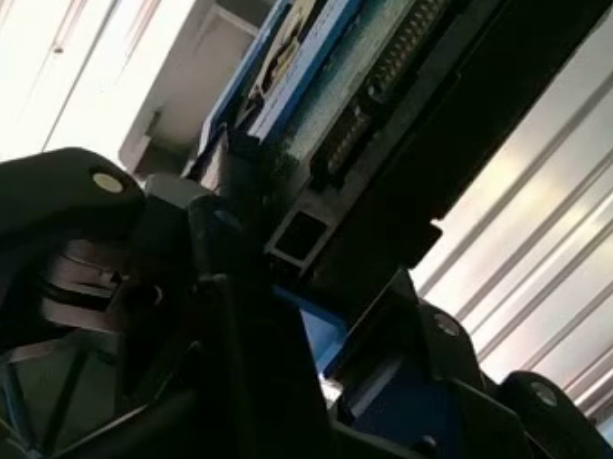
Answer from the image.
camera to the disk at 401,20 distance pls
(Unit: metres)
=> 0.112 m
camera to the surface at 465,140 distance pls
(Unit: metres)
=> 0.113 m
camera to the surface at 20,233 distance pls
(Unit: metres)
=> 0.092 m
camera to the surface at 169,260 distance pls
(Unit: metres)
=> 0.117 m
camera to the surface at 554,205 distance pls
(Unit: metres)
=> 0.531 m
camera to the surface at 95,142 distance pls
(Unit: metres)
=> 0.496 m
